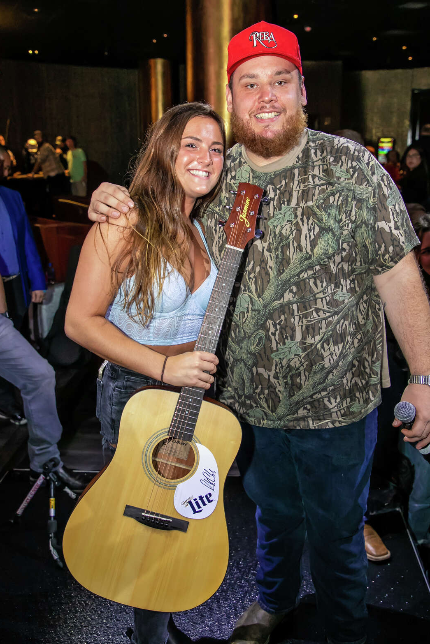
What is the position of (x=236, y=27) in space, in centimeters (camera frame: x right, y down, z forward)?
(20, -273, 509)

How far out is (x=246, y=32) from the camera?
176 cm

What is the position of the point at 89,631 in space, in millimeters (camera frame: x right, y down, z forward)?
(-493, 1215, 2196)

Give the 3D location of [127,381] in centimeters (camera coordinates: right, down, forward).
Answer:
(-28, 19, 179)

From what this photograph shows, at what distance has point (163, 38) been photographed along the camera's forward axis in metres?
11.7

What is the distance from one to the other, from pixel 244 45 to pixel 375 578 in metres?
2.28

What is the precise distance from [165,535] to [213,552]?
151mm

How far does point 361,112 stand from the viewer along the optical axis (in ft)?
48.4

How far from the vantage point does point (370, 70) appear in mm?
14409

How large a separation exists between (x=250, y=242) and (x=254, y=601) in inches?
61.1

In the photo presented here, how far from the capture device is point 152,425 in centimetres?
165

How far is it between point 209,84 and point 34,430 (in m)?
3.76

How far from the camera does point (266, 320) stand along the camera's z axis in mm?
1763

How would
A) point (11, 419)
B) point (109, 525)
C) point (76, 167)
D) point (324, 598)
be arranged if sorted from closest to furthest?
point (109, 525), point (324, 598), point (11, 419), point (76, 167)

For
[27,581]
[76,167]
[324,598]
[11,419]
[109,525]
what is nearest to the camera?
[109,525]

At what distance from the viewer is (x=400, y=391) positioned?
3.04 meters

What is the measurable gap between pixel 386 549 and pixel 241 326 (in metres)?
1.56

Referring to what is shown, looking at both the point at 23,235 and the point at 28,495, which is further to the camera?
the point at 23,235

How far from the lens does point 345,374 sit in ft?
5.87

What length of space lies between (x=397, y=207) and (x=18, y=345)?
2188 mm

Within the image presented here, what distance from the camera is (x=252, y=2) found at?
5.10 metres

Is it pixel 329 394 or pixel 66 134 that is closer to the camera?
pixel 329 394

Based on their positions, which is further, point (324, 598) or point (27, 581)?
point (27, 581)
